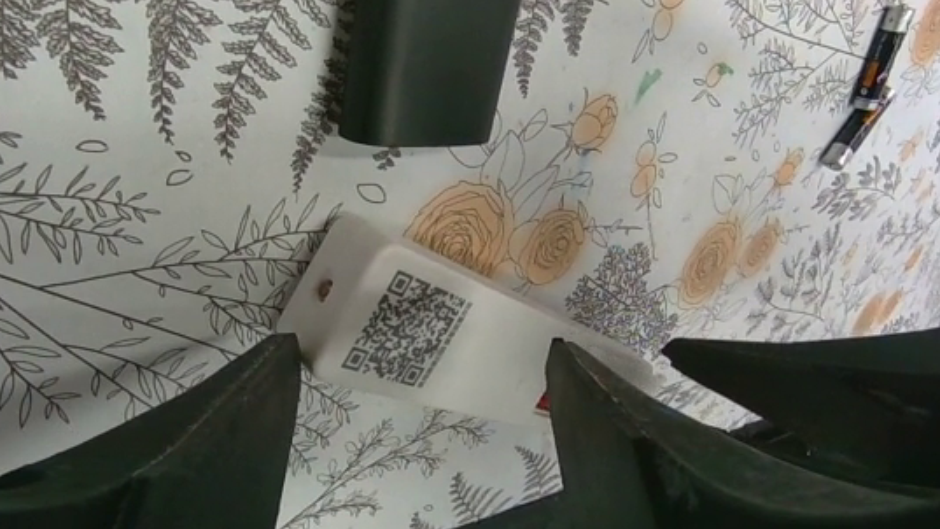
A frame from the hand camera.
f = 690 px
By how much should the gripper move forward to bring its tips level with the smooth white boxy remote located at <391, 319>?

The smooth white boxy remote located at <391, 319> is 0.8cm ahead.

